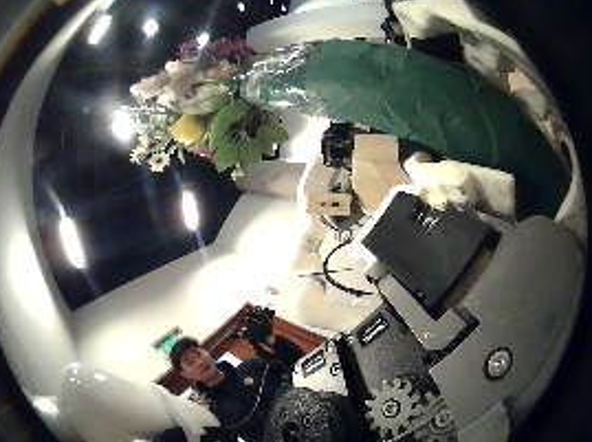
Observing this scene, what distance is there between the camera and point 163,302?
1775 mm

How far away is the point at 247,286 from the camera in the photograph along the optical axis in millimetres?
2326

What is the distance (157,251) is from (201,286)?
1061 mm

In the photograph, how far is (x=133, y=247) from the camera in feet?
6.089

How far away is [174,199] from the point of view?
2361 millimetres

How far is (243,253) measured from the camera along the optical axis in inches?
110.90

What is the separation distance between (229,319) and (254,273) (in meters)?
0.896

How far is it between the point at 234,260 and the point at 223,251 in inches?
14.17

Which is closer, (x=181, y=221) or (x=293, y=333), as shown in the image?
(x=293, y=333)

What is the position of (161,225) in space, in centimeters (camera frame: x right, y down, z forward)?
(-219.4, 3.7, 225.5)

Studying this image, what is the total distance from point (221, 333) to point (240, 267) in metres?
1.217

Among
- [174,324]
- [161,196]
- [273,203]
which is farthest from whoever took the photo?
[273,203]

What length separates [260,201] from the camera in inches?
125.88

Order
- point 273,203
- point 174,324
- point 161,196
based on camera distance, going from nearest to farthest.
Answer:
point 174,324
point 161,196
point 273,203

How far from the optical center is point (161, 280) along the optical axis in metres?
2.114

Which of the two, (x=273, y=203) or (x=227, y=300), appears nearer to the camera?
(x=227, y=300)

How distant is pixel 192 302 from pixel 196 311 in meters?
0.179

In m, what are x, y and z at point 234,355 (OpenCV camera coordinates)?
(-0.680, 1.524, 1.476)

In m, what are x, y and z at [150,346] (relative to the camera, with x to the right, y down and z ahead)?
(-1.634, 1.409, 1.143)

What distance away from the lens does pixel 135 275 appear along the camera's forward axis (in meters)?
1.951

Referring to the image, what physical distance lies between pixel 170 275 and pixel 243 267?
127.0cm

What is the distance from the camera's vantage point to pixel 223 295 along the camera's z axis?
2.126 m
